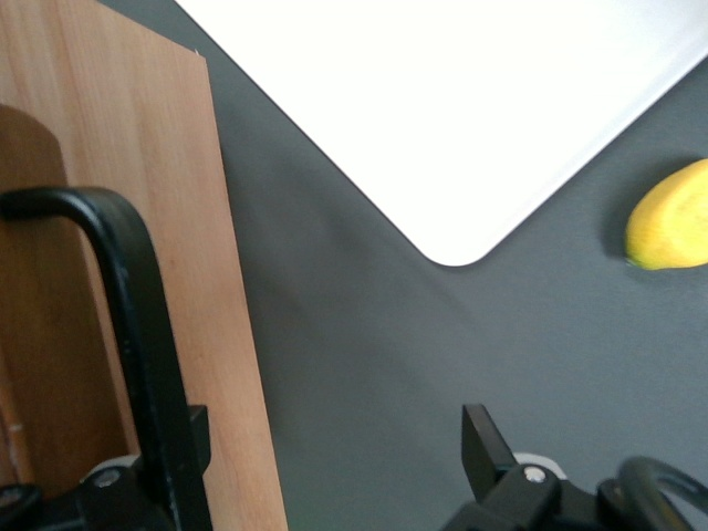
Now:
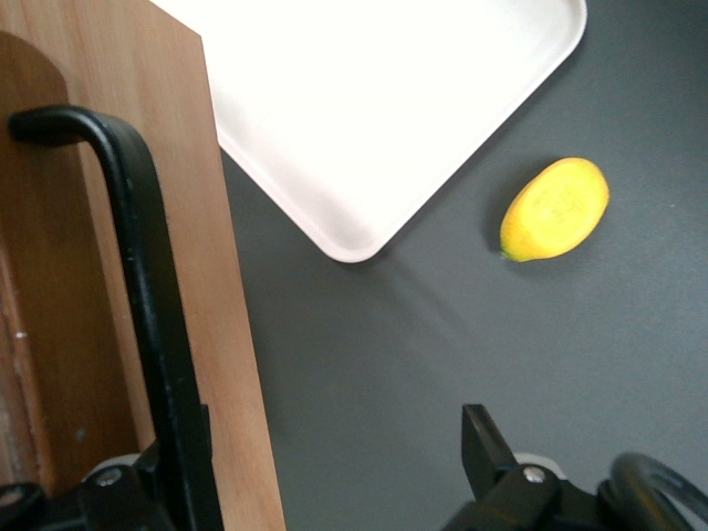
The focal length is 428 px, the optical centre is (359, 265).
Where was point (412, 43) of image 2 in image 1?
[535, 27]
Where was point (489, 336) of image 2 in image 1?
[600, 346]
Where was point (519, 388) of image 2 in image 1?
[630, 401]
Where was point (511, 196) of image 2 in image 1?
[637, 197]
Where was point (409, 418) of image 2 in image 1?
[506, 426]
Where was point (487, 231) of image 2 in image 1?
[608, 234]
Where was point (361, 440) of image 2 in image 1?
[451, 447]
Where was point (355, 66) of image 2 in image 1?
[468, 52]
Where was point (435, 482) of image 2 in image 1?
hidden
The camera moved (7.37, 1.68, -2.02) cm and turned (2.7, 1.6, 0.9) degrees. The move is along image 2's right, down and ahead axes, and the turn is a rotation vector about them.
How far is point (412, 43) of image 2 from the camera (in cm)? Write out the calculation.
Match in image 1: (535, 27)
Lens distortion: small
With the camera's turn undone = (535, 27) rotated by (-2.7, -1.6, -0.9) degrees = (514, 53)
Shift in x = 514 - 412 = 102 px
Pixels from centre = 514 - 359 = 155 px
Depth = (focal length * move right - pixels from centre * move ahead) / shift = (428 * 7.37 - 155 * (-2.02)) / 102 = (3154.36 - (-313.1)) / 102 = 3467.46 / 102 = 34.0 cm
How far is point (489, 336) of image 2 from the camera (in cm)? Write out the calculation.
Match in image 1: (600, 346)
Lens distortion: small
With the camera's turn undone = (600, 346) rotated by (-2.7, -1.6, -0.9) degrees = (588, 362)
Shift in x = 588 - 489 = 99 px
Pixels from centre = 588 - 359 = 229 px
Depth = (focal length * move right - pixels from centre * move ahead) / shift = (428 * 7.37 - 229 * (-2.02)) / 99 = (3154.36 - (-462.58)) / 99 = 3616.94 / 99 = 36.5 cm
